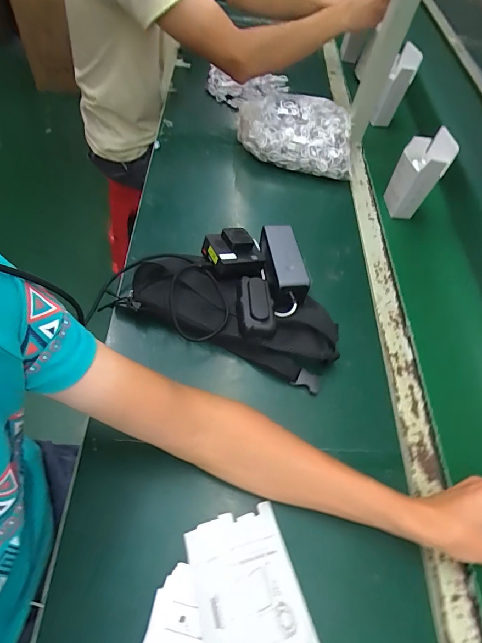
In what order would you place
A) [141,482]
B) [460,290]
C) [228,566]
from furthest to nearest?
[460,290], [141,482], [228,566]

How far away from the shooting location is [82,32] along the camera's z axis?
757mm

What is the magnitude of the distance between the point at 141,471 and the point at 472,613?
38.5cm

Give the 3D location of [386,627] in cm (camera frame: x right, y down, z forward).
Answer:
(14.8, 31.3, 38.4)

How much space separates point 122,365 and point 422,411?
15.72 inches

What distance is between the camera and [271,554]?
38.9cm

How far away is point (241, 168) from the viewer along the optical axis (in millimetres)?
759

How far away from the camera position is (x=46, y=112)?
5.481ft

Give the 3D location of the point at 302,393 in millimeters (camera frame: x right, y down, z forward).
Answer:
(84, 99, 514)

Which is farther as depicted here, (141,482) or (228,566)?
(141,482)

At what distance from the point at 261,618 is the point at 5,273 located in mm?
375

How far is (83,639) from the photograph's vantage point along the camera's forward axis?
0.355 m

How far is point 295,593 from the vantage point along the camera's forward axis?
1.201 ft

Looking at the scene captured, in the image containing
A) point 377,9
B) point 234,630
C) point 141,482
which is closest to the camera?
point 234,630

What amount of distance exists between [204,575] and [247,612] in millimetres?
53

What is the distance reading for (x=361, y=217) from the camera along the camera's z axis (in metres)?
0.701

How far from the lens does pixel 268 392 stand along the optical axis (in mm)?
518

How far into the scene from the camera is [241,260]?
556mm

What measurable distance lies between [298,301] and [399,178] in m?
0.344

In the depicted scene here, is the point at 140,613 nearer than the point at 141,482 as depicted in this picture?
Yes

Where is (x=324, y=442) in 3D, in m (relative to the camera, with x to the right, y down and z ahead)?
(0.108, 0.156, 0.485)

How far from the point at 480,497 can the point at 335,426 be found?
168mm
